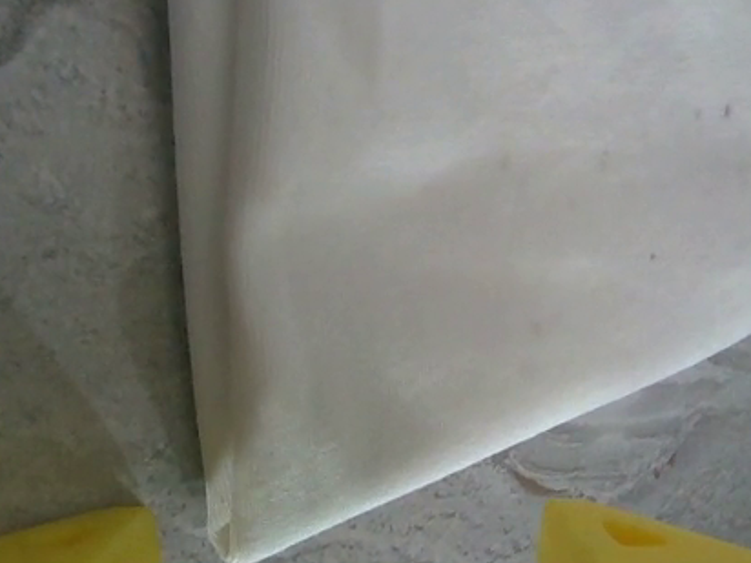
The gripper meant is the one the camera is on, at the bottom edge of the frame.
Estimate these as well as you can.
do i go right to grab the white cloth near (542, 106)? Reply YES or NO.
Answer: YES
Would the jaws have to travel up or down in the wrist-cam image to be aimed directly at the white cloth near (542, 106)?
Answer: up
